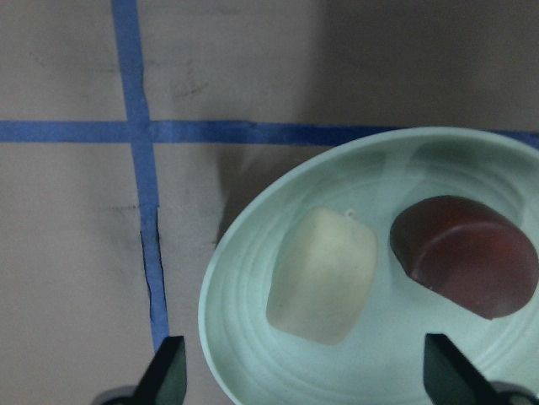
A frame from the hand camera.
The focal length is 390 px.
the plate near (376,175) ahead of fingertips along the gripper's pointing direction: 26 mm
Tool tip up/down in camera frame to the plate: Up
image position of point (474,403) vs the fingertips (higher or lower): Lower
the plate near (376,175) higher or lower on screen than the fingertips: Higher
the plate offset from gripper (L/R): 36 mm to the right
